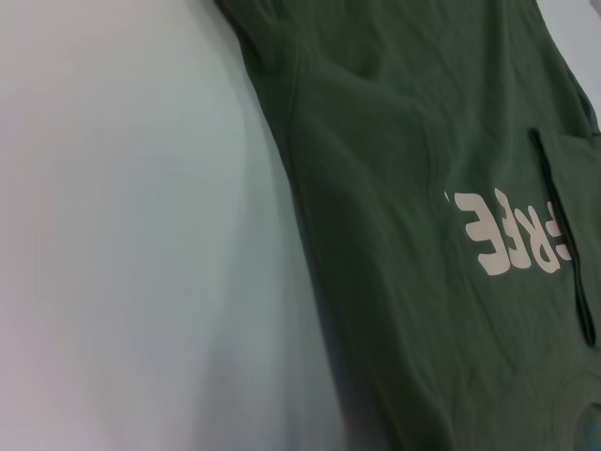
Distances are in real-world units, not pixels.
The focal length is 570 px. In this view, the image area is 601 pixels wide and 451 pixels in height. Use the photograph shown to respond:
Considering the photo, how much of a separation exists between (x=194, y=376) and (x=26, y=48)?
0.121m

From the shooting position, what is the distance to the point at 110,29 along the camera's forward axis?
0.216 m

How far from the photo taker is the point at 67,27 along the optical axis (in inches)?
8.01

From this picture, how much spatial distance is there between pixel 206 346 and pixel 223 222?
4.9cm

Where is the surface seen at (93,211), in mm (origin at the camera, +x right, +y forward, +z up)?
(-64, 183, 6)

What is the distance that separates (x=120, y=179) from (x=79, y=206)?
1.9 cm

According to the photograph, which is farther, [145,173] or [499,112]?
[499,112]

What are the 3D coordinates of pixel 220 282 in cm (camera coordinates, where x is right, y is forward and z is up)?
(-2.7, 20.7, -1.9)

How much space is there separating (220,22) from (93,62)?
76 mm

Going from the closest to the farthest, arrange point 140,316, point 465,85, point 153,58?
point 140,316, point 153,58, point 465,85

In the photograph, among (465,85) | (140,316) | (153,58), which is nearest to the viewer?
(140,316)

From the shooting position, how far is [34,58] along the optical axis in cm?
19.1

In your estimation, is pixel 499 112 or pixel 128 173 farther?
pixel 499 112

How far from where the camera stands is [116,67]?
21.3 cm

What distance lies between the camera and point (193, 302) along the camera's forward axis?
7.72 inches

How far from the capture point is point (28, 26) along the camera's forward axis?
193mm

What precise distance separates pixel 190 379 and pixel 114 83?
0.109 metres

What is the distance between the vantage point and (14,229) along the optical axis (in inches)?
6.48

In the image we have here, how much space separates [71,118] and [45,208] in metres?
0.036

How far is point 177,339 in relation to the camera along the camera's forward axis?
18.7 centimetres

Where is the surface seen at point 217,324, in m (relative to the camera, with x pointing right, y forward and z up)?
(-0.027, 0.199, -0.033)

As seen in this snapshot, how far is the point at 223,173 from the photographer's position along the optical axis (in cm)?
22.8

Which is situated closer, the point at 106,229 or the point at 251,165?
the point at 106,229
